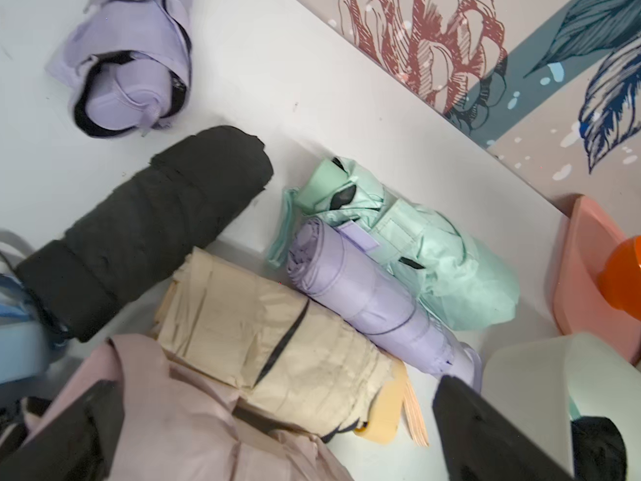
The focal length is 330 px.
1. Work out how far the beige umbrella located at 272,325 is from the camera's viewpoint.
191 millimeters.
